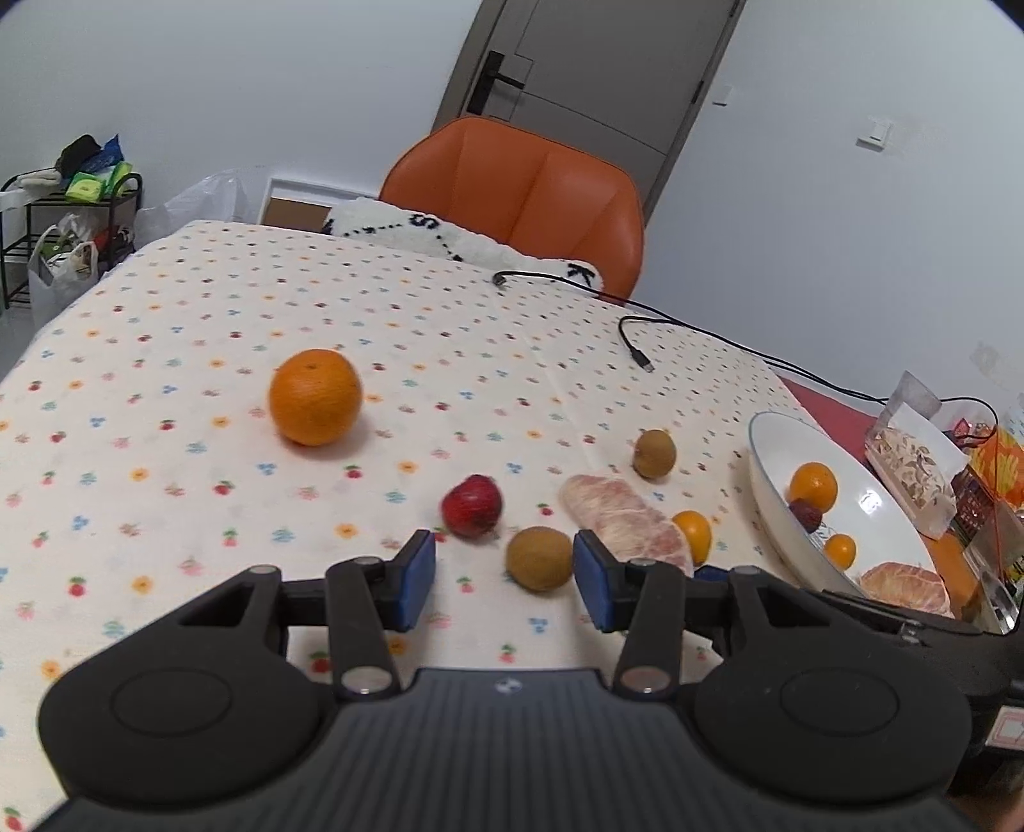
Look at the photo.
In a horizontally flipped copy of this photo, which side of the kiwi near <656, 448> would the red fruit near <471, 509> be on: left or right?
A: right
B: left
A
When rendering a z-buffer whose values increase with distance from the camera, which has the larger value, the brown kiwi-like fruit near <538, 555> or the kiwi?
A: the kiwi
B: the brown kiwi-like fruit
A
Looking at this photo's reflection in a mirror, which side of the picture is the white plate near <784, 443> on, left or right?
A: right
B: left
B
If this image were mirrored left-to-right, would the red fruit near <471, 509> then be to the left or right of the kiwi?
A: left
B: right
B
